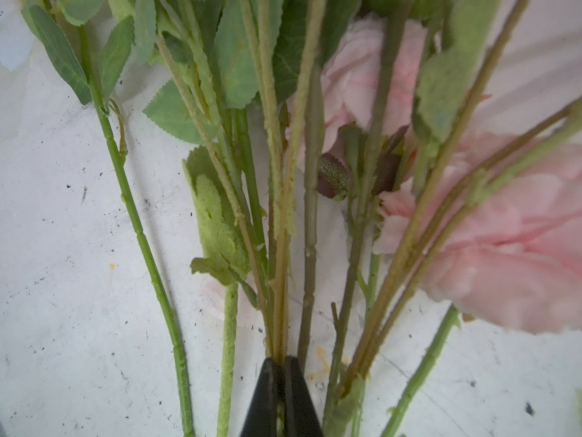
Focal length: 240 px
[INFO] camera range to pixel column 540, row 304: 0.070 m.
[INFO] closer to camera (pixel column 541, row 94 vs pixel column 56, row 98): Pixel column 541, row 94.
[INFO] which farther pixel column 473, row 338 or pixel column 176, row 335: Pixel column 176, row 335.
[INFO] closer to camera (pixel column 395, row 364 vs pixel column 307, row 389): Pixel column 307, row 389.
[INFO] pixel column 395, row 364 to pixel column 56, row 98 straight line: 0.270 m.
